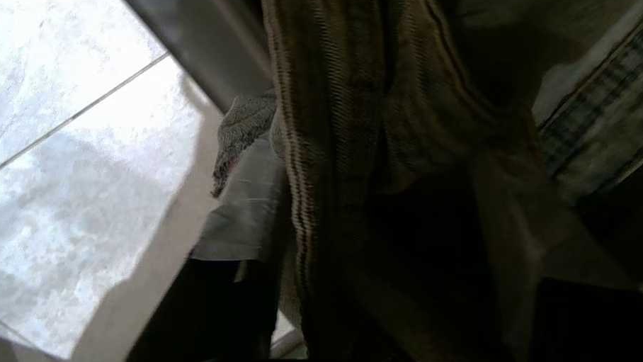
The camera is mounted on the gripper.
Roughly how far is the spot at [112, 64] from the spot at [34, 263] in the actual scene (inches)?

9.8

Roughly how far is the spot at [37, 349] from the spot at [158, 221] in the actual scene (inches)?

8.7

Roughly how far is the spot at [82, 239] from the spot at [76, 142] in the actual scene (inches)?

4.6

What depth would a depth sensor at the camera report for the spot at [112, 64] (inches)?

19.0

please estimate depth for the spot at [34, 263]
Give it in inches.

21.3

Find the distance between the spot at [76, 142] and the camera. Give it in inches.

19.8

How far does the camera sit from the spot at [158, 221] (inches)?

22.1

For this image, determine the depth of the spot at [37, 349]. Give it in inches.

22.9

